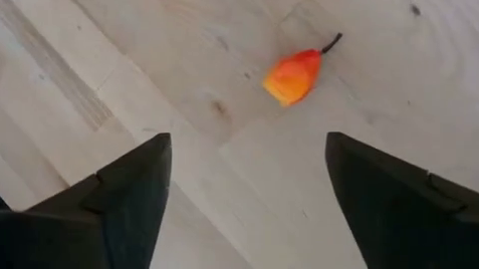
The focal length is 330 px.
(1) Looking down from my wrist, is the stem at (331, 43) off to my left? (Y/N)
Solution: N
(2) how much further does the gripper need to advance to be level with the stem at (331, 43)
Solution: 9.0 centimetres
